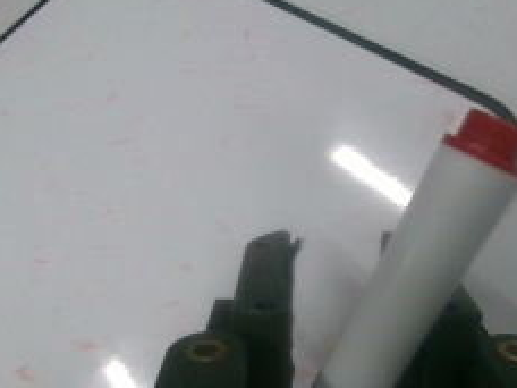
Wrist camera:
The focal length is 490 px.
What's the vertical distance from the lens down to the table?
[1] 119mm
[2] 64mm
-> 1
